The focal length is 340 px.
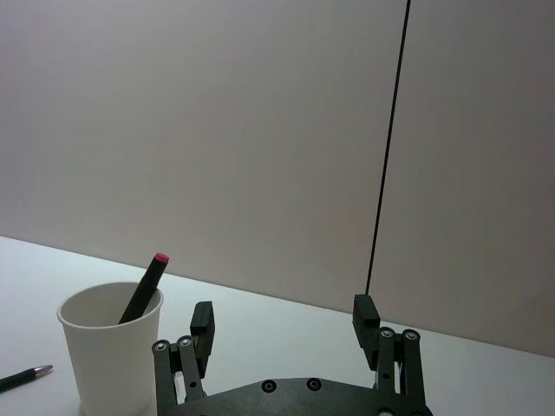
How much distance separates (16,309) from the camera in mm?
498

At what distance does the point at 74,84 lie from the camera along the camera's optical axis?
62.5 cm

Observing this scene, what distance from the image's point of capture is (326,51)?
48.2cm

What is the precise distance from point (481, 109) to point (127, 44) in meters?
0.56

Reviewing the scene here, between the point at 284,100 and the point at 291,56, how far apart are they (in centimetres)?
6.2

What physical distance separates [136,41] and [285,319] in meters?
0.52

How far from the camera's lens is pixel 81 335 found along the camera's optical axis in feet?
0.92

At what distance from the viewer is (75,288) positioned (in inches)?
22.44

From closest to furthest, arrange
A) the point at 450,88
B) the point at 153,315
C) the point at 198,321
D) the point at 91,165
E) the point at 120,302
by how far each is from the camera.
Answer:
the point at 198,321, the point at 153,315, the point at 120,302, the point at 450,88, the point at 91,165

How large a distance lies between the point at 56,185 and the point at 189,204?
0.31m

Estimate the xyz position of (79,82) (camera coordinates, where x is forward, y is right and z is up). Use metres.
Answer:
(0.621, -0.359, 0.230)

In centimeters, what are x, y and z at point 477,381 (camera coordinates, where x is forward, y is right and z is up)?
(41.7, 24.9, -21.4)

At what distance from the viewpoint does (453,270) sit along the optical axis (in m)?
0.49

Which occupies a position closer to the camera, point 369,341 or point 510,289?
point 369,341

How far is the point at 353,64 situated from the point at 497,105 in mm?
191

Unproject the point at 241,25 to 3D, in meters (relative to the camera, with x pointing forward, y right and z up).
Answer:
(0.511, -0.051, 0.275)

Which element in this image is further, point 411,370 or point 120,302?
point 120,302

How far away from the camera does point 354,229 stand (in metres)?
0.52

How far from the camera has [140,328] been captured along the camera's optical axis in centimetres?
29.6

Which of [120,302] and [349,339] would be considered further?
[349,339]

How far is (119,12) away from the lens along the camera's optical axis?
1.858 ft

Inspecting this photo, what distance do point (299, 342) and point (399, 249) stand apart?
7.84 inches

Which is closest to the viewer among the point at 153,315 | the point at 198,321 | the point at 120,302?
the point at 198,321
